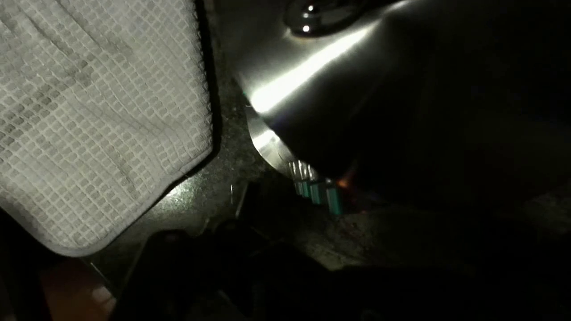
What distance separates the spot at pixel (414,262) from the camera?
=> About 46.4 centimetres
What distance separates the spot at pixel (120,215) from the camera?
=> About 43.4 centimetres
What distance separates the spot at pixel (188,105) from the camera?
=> About 41.5 centimetres
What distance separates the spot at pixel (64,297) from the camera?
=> About 129.8 centimetres
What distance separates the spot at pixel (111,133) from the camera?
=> About 43.5 centimetres
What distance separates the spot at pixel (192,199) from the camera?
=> About 44.5 centimetres
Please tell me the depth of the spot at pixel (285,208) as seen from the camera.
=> About 45.3 centimetres
